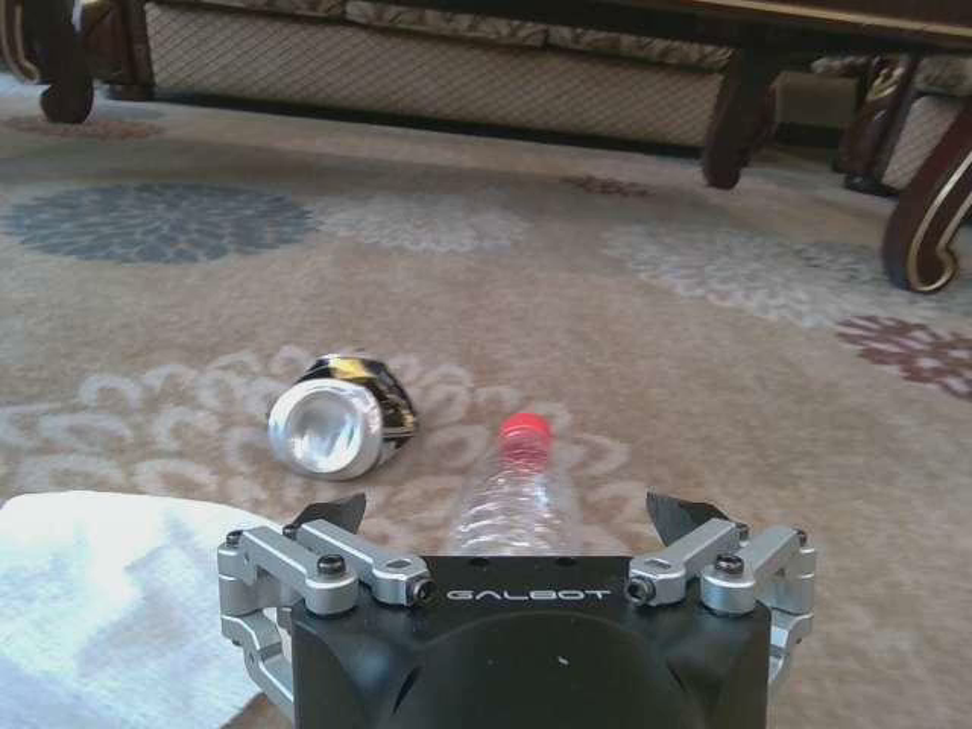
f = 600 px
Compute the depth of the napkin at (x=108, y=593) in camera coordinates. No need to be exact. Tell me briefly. From where the picture was taken, the napkin at (x=108, y=593) is about 24 cm away.
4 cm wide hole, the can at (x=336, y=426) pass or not no
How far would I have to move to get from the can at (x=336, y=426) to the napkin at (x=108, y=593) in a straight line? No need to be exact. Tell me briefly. The Euclidean distance from the can at (x=336, y=426) to the napkin at (x=108, y=593) measures 14 cm.
